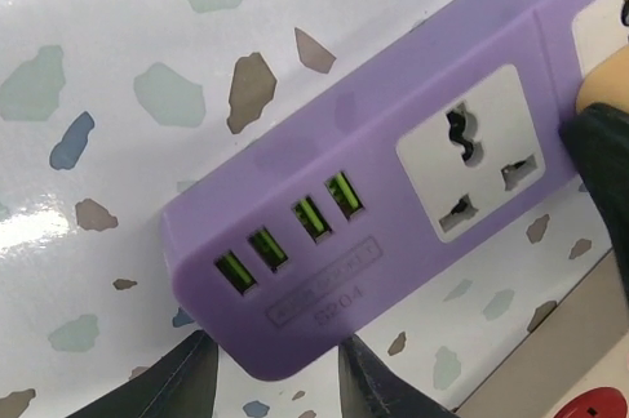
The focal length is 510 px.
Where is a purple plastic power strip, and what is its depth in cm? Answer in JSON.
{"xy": [342, 279], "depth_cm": 12.6}
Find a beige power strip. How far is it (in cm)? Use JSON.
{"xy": [575, 355], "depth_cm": 18.3}
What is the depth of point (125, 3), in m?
0.114
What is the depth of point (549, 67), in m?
0.116
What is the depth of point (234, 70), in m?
0.128
